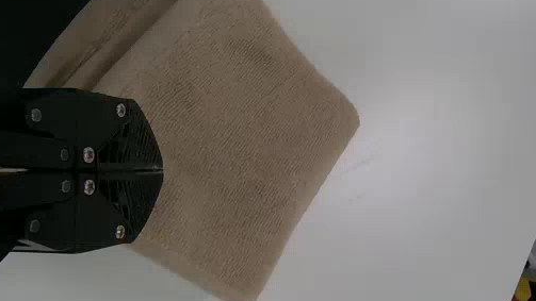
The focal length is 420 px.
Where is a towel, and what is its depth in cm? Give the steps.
Pixel: (238, 129)
Edges: (89, 2), (291, 231)
Span in pixels = sqrt((291 - 89)^2 + (231 - 2)^2) = 305 px
True span ≈ 19.6 cm
Depth = focal length * true span / span in pixels = 420 * 19.6 / 305 = 27.0 cm
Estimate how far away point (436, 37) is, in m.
0.477
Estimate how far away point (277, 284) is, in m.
0.364
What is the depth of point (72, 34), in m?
0.244
